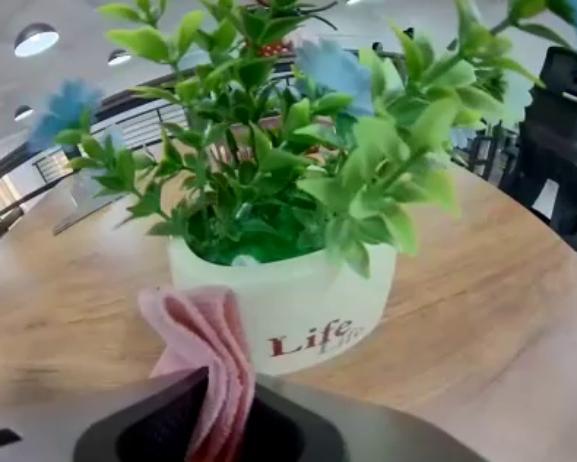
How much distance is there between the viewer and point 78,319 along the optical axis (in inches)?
4.89

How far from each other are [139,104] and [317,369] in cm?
94.6

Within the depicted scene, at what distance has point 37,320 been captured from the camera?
0.11m

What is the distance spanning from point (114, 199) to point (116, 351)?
31.9 centimetres

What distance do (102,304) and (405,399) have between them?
234 millimetres

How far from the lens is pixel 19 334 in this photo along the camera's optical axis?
0.10 m

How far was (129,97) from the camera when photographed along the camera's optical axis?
2.005ft

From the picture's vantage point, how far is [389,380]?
0.358 ft

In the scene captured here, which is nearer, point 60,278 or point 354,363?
point 354,363

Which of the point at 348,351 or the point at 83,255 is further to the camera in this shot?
the point at 83,255

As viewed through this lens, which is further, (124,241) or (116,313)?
(124,241)

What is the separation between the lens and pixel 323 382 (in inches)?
4.32

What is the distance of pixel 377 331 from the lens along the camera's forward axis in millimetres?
136

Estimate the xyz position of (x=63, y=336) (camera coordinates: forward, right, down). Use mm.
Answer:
(108, -183, 87)

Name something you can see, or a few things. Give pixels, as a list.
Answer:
- potted plant [295, 298]
- folded pink cloth [208, 342]

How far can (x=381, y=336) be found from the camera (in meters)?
0.13

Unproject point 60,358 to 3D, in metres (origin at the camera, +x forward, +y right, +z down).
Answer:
(0.093, -0.170, 0.098)

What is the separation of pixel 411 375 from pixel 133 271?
237 millimetres
